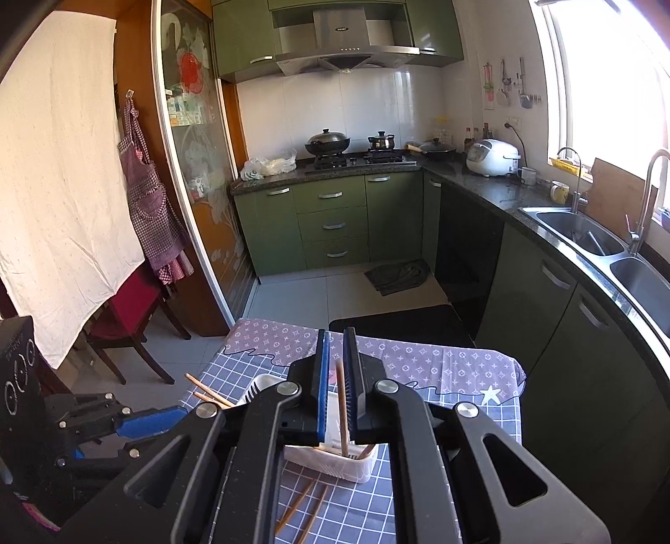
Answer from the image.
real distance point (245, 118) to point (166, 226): 124 cm
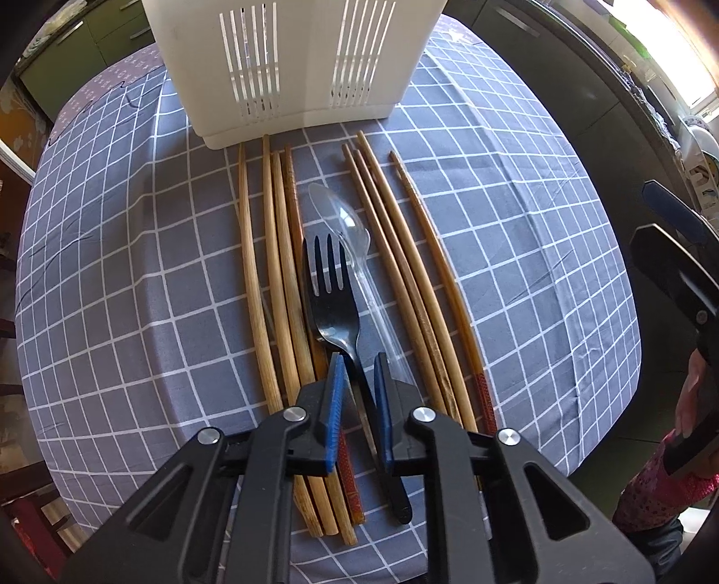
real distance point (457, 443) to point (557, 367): 17 cm
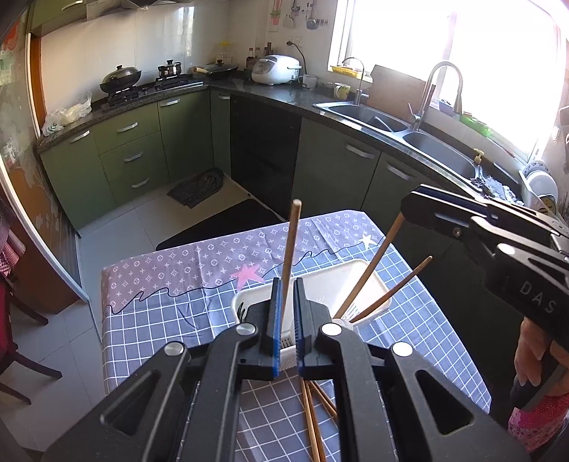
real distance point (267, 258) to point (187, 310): 17 cm
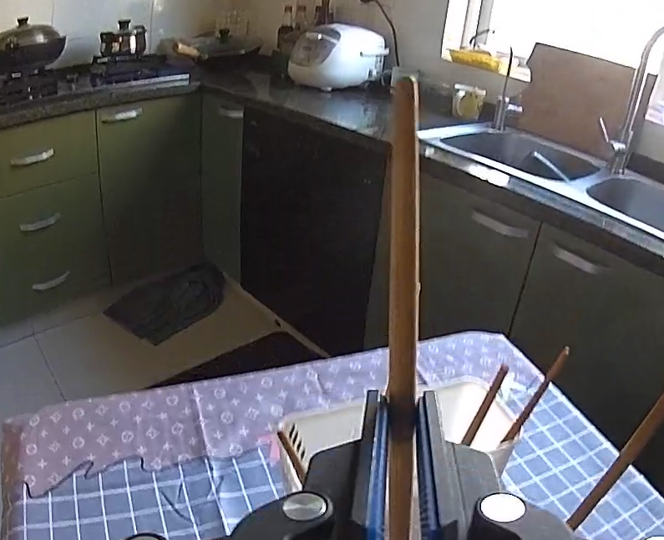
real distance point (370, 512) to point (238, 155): 163 cm
